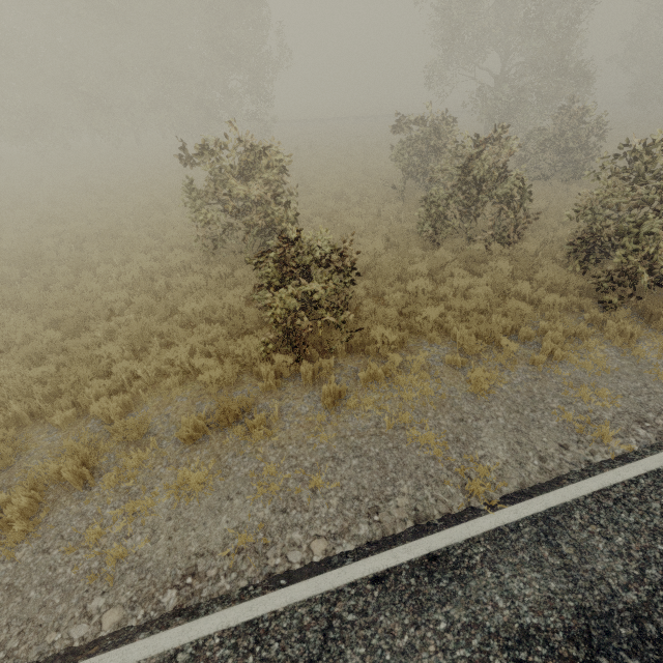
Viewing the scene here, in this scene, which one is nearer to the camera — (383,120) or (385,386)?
(385,386)

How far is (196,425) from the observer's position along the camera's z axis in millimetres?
5391

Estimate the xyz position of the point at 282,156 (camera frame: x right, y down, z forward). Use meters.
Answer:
(-1.37, -4.87, 9.25)

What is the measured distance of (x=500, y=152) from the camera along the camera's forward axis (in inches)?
382

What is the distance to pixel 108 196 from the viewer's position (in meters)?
16.5

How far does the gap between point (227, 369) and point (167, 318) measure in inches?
125

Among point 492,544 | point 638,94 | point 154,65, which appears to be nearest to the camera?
point 492,544

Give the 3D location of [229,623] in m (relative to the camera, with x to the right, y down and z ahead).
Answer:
(-1.06, 3.03, 3.45)

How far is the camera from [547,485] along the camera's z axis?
14.9ft

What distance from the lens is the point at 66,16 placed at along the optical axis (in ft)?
73.8

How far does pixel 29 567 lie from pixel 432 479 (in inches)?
207

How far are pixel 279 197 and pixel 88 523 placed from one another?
812 centimetres

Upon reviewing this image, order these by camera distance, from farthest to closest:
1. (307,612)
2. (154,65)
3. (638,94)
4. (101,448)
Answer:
(638,94), (154,65), (101,448), (307,612)

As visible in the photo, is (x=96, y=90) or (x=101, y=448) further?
(x=96, y=90)

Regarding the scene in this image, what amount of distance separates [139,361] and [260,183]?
5283 millimetres

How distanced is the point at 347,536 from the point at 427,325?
189 inches

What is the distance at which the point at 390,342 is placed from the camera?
267 inches

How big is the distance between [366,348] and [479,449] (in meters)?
2.89

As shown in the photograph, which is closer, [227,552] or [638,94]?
[227,552]

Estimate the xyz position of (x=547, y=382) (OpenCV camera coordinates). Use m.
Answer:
(4.01, 0.95, 6.16)

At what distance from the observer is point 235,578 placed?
12.7 ft

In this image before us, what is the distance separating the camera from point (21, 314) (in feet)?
28.5

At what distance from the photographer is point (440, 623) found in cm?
336
